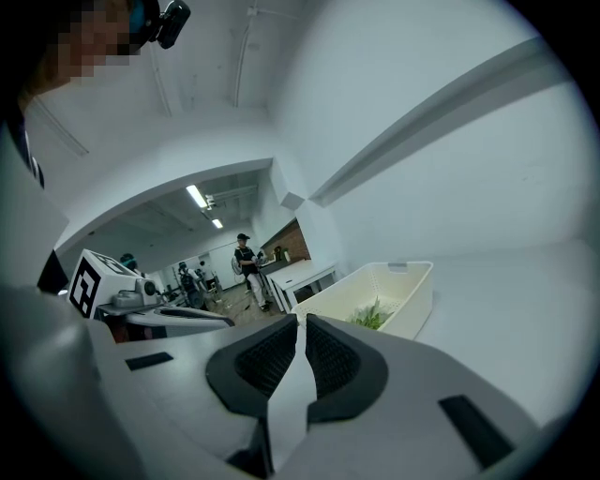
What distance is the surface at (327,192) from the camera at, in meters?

1.416 meters

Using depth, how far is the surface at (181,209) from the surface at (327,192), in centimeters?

426.8 centimeters

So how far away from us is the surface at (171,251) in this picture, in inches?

177.6 inches

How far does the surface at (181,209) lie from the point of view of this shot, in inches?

134.0 inches

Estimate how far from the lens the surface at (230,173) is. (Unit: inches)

63.4 inches

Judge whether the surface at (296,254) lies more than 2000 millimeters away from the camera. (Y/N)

Y

